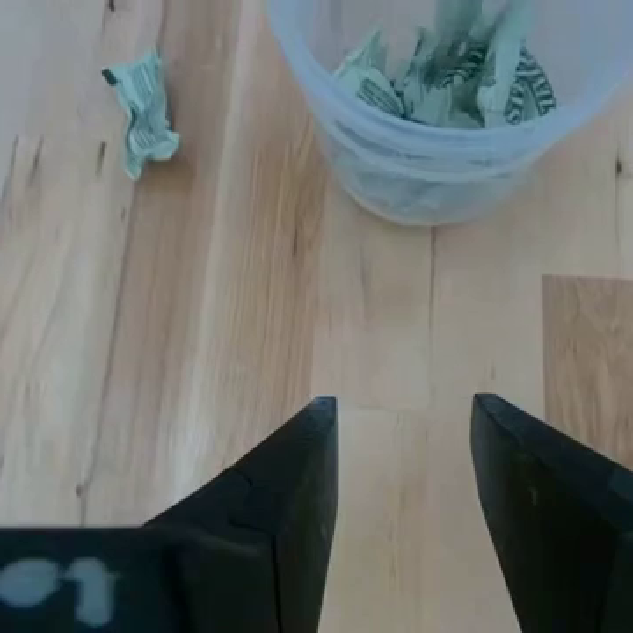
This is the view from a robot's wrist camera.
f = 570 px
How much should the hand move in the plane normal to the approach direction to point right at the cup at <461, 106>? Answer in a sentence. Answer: The in-plane displacement from the gripper axis to the cup at <461, 106> amounts to 0.022 meters right and 0.058 meters up.
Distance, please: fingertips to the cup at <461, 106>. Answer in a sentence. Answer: The cup at <461, 106> lies roughly 0.114 meters from the fingertips.
